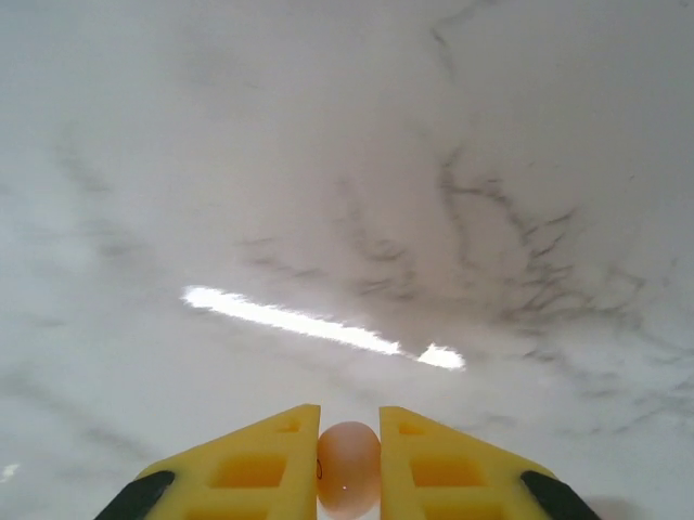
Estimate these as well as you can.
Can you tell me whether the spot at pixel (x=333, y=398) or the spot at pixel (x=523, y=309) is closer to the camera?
spot at pixel (x=523, y=309)
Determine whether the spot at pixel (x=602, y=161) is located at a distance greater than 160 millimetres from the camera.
Nope.
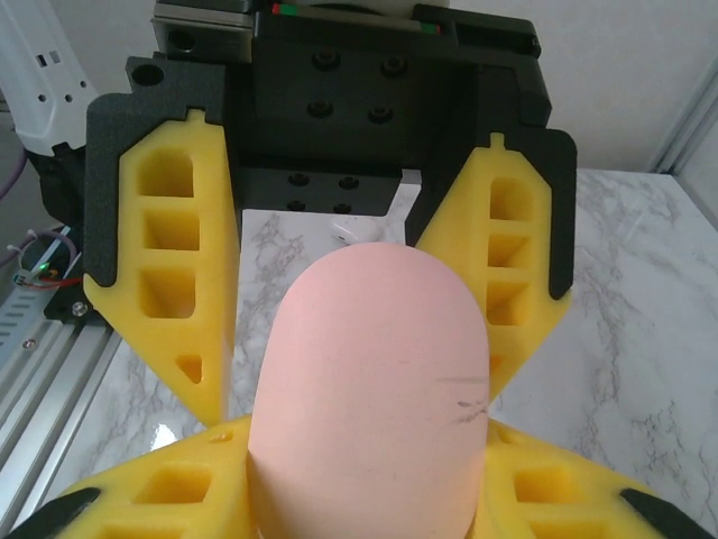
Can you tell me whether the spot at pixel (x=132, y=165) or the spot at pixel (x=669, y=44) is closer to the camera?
spot at pixel (x=132, y=165)
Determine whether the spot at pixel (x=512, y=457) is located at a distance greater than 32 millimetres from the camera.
Yep.
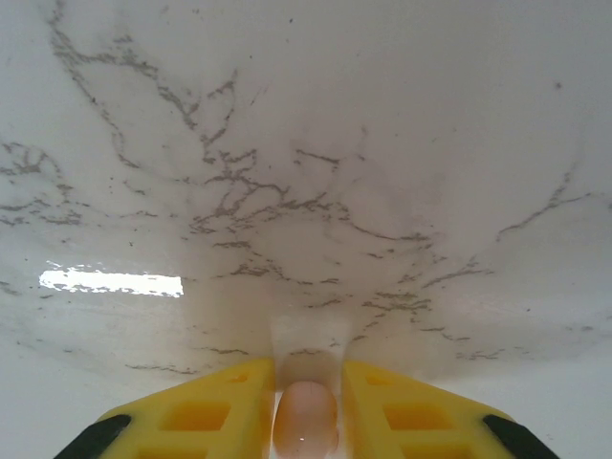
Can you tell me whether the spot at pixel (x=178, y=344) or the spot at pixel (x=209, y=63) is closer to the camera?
spot at pixel (x=209, y=63)
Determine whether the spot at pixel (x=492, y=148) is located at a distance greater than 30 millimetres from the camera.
Yep.
